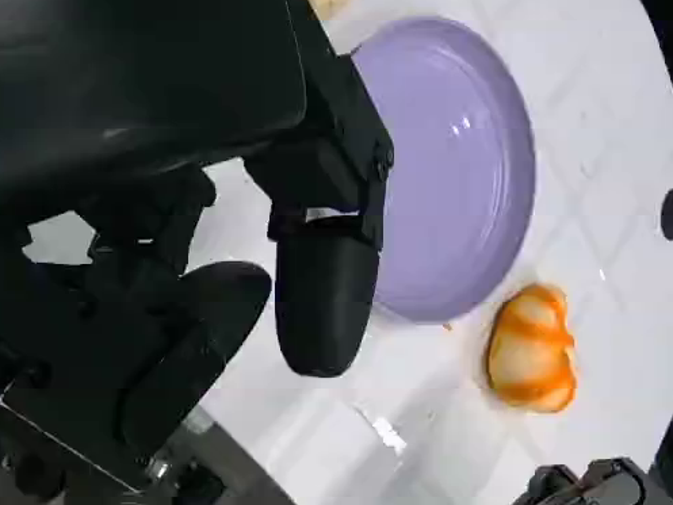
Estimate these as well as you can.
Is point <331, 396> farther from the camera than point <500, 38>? No.
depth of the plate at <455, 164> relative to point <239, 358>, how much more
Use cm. 8.2 cm.
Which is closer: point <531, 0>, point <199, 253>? Point <199, 253>.
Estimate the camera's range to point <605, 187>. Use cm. 51.5 cm.
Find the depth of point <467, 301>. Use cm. 37.7 cm.
